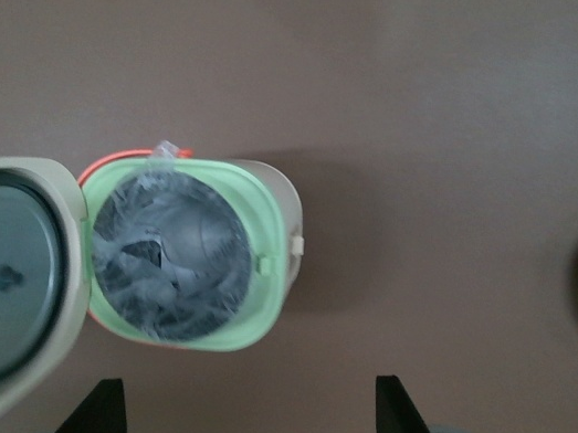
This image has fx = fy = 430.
I want to know how far the spot at (534, 334) is from the camera. Roughly is fine.
465 millimeters.
What's the depth of the grey inner pot at pixel (170, 253) in this frame? Roughly is fine.
311 millimeters.
Tell me the distance from the camera to the spot at (380, 273). Roughly is fine.
488 millimeters.
Going by depth from the camera, is the spot at (25, 264) the nearer one relative to the spot at (573, 1)?
Yes.
dist the grey inner pot at pixel (170, 253) to the spot at (534, 334)? Roughly is fine.
401 millimeters.
Taking 200 millimeters as the threshold, is the spot at (79, 52) beyond it from the camera?
Yes.
